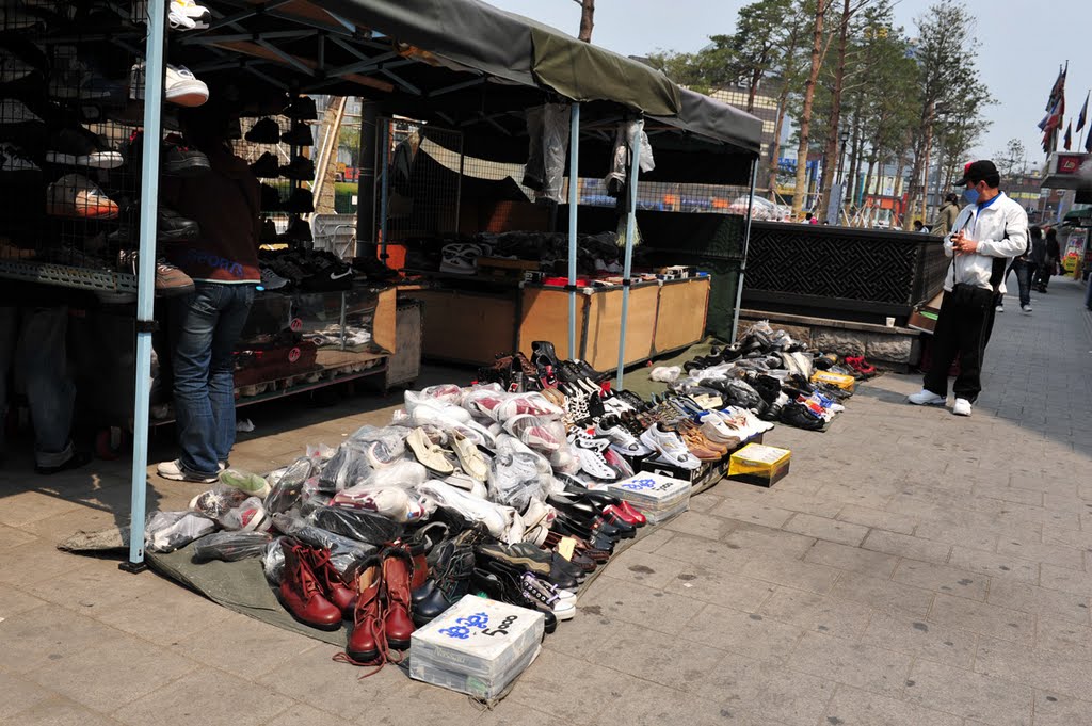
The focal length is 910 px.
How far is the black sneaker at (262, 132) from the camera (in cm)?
764.8
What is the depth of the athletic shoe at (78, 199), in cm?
422.7
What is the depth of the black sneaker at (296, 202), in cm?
826.6
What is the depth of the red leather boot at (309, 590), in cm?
369.5
